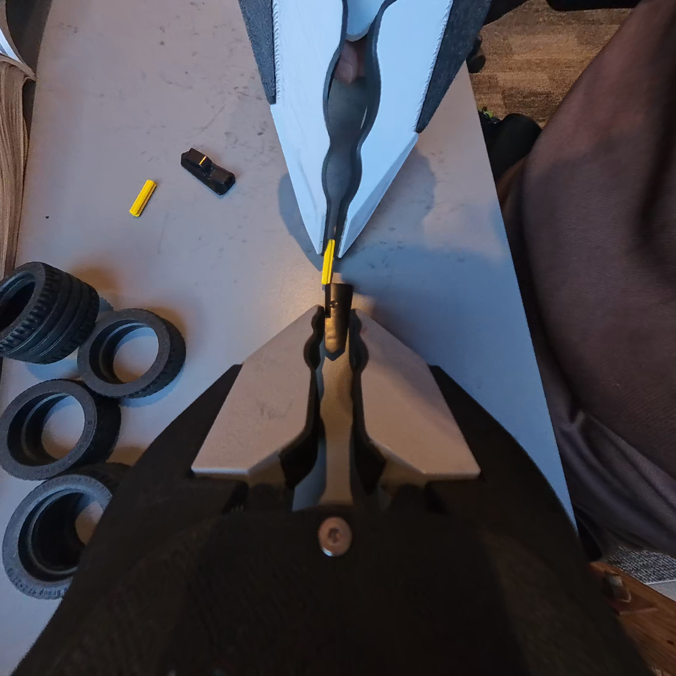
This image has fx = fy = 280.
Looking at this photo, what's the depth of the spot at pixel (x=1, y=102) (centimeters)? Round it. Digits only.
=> 16
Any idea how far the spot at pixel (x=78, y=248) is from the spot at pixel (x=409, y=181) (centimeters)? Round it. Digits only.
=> 20
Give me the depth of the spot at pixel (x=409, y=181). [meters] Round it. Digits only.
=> 0.18
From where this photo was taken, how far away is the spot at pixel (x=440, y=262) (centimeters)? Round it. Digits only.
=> 16
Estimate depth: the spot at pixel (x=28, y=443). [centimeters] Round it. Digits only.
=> 13
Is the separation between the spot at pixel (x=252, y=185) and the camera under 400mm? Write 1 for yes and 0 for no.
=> 1
